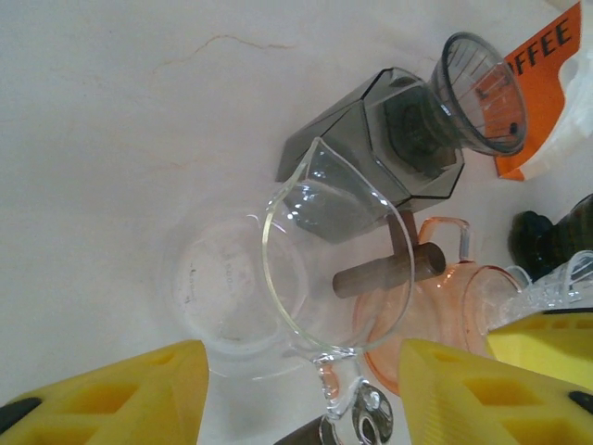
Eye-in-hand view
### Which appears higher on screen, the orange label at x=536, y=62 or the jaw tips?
In the camera image, the orange label at x=536, y=62 appears higher than the jaw tips.

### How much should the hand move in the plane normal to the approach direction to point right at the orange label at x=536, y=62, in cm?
Move 24.4cm right and 5.9cm up.

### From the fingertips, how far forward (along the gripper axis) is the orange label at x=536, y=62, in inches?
It's 13.5in.

